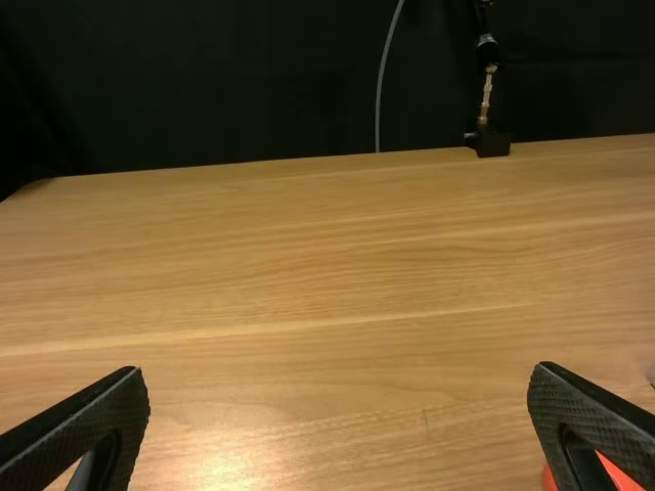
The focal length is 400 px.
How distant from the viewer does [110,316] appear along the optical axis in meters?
0.33

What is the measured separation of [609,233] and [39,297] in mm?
543

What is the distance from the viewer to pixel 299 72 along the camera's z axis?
0.62m

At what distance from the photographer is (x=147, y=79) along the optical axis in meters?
0.61

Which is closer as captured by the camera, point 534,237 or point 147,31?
point 534,237

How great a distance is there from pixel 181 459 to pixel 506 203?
0.41 m

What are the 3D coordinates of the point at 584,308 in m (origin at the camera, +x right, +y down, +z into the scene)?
(0.199, 0.051, 0.311)

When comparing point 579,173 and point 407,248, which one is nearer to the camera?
point 407,248

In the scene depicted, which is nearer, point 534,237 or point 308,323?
point 308,323

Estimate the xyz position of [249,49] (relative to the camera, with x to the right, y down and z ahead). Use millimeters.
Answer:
(-123, -293, 601)

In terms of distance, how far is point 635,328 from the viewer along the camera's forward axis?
0.954ft

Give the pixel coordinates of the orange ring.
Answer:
(619,473)

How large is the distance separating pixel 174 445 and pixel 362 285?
184 mm

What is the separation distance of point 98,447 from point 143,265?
35.0 cm

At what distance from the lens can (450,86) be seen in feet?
2.14

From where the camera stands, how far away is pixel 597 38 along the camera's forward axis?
0.63 m

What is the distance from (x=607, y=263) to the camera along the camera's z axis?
1.172 ft

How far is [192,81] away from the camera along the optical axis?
2.018ft
